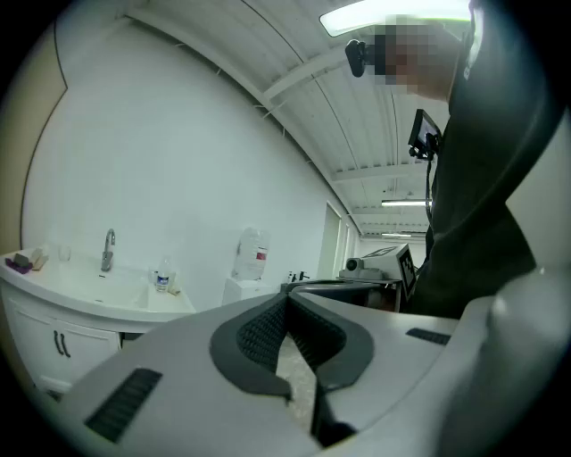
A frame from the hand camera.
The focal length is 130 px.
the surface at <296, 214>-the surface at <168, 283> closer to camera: The surface at <168, 283>.
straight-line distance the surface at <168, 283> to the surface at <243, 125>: 1.63 m.
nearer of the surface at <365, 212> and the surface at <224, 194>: The surface at <224, 194>.
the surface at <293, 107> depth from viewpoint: 1.49 m.
